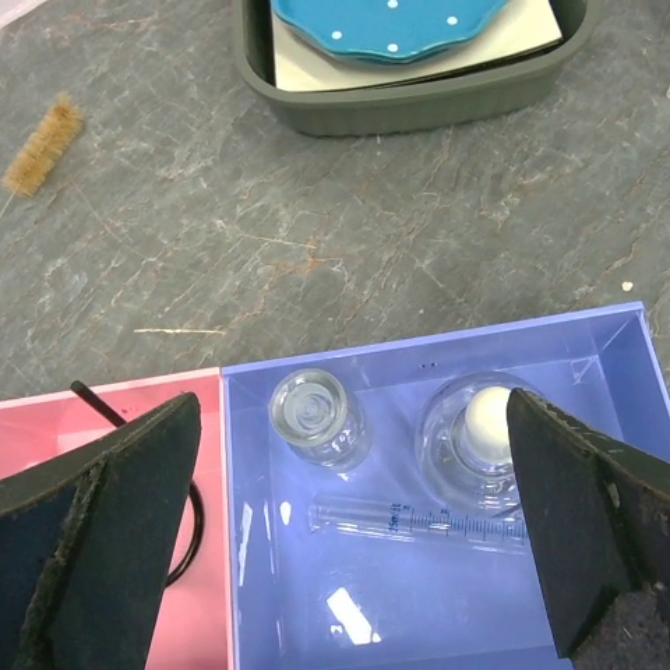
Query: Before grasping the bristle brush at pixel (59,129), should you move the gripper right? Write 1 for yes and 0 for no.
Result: 0
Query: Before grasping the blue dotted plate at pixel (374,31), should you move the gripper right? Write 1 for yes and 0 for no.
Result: 1
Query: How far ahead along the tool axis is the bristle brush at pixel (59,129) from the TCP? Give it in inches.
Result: 13.4 in
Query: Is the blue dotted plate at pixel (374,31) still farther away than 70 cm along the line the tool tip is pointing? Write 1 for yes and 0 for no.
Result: 0
